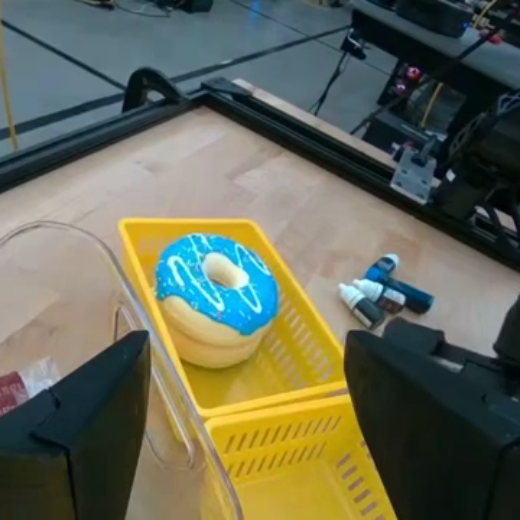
Input: Which vertical image direction should the gripper follow to keep its distance from the yellow basket at [293, 370]?
Output: up
Input: To line the gripper up with the yellow basket at [293, 370] along the image's horizontal axis, should it move left or right?
Output: right
Input: The location of the blue-iced donut at [217, 293]: how do I move the yellow basket at [293, 370] there, using the camera's left/right, up/down and forward/back?
Output: 5.2 centimetres to the left, then 5.3 centimetres up, then 2.9 centimetres back
